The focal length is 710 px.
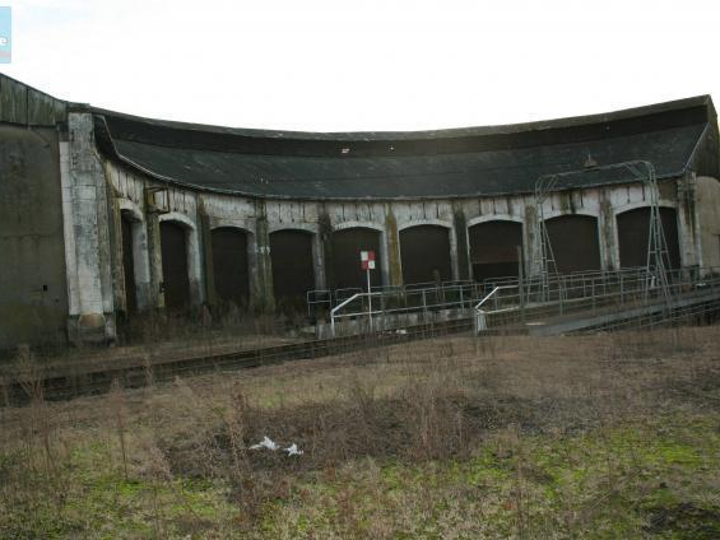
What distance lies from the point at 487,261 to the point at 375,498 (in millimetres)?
24774

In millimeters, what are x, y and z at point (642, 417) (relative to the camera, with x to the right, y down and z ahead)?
(2422, 1260, 6091)

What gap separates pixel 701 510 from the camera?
409 cm

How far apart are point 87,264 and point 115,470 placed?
8.92 m

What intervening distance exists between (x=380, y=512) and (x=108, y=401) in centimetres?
490

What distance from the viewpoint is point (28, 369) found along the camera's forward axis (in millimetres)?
7726

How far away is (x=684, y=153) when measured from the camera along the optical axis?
88.3 feet

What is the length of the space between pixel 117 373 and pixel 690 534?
755 cm

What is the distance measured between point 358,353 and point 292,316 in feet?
33.7

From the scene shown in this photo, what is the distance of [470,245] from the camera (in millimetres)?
28749

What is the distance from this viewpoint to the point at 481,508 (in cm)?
430

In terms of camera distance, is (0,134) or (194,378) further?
(0,134)

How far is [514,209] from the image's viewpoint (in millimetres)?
27890

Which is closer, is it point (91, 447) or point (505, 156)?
point (91, 447)

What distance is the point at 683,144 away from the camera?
27.8m

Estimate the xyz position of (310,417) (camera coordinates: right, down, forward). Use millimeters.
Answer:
(-459, 1358, 6531)

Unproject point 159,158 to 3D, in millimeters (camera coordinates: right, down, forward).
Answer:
(-6496, -3620, 22937)

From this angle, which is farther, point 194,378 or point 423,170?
point 423,170

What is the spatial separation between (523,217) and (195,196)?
1313 cm

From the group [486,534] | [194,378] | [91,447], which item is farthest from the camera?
[194,378]

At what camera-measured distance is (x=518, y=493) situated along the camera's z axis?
13.9 ft

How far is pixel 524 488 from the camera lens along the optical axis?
4.56 metres

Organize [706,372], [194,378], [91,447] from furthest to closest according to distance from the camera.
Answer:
1. [194,378]
2. [706,372]
3. [91,447]
